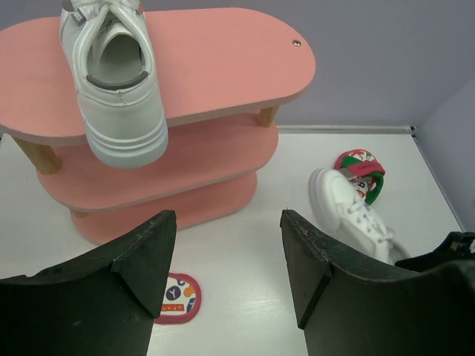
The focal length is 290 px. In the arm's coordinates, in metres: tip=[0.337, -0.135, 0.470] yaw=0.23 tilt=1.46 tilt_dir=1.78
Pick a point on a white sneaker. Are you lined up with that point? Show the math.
White sneaker: pixel (106, 44)
Where the gripper would land if it went straight down: (186, 324)
Error right in the image: about -0.102 m
Error up in the image: about 0.160 m
Image right, in the arm's axes = (cos(yaw), sin(yaw)) = (cos(0.23), sin(0.23)) = (0.974, 0.228)
Image up, in the arm's axes = (-sin(yaw), cos(yaw)) = (-0.228, 0.974)
Move = error right * image right + error up * image up = -0.102 * (0.974, 0.228) + 0.160 * (-0.228, 0.974) = (-0.136, 0.133) m
New position = tip + move = (0.337, -0.135) + (-0.136, 0.133) = (0.201, -0.002) m
Distance to move = sqrt((-0.136)^2 + 0.133^2) = 0.190 m
Lined up (within 0.02 m)? 0.190 >= 0.02, so no
